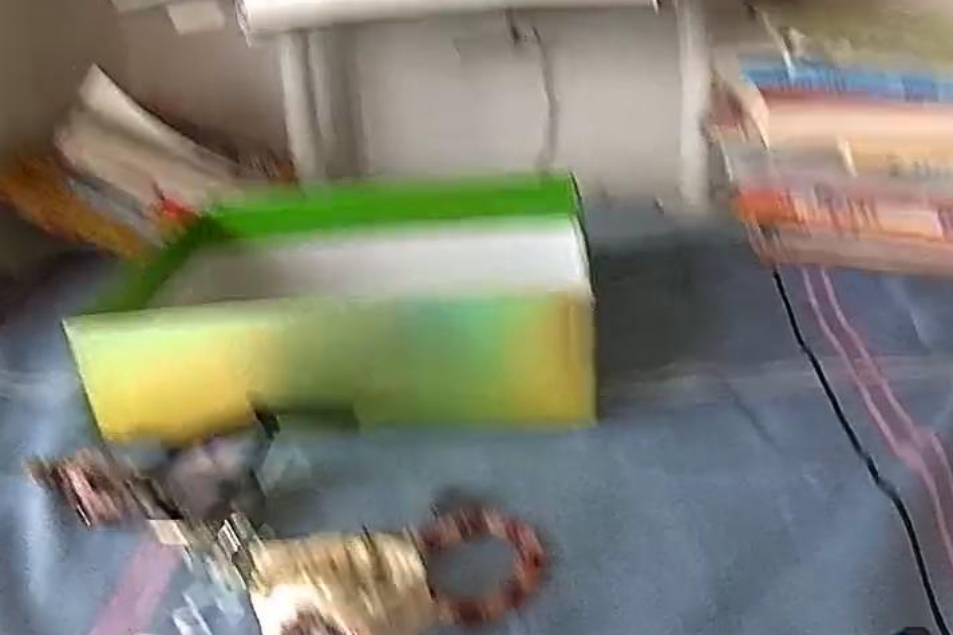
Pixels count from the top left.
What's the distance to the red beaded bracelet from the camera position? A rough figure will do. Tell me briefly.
Looking through the camera, the red beaded bracelet is about 14 inches away.
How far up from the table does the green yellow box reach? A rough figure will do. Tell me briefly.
As it sits, the green yellow box is 3 inches tall.
